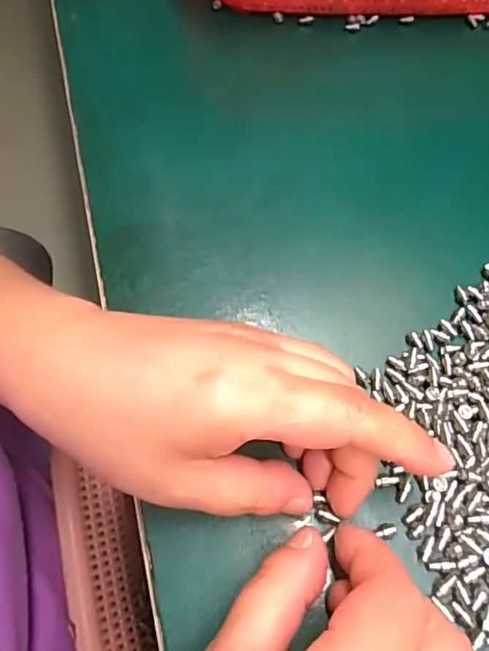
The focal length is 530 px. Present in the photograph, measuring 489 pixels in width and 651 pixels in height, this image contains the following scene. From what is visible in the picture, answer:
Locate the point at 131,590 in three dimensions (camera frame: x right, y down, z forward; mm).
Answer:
(-72, 175, 373)

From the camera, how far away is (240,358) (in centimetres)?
17.4

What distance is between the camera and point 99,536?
1.218 ft

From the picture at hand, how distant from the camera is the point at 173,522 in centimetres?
21.7

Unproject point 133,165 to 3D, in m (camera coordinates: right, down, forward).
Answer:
(-0.060, -0.090, 0.293)

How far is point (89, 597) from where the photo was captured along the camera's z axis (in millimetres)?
350

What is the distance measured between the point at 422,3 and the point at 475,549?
33.7cm

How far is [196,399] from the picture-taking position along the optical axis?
0.17 m

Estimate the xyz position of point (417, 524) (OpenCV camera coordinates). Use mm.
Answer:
(69, 77, 209)

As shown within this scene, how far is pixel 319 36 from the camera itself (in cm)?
35.0

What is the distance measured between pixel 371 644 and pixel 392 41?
13.89 inches

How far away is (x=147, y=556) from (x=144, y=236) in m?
0.15

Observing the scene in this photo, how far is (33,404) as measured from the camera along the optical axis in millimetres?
191

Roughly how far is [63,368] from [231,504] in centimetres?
7.5

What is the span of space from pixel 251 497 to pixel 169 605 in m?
0.05

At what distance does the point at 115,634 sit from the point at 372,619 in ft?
0.82

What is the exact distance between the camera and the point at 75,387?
181mm

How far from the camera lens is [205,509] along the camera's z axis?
0.19m
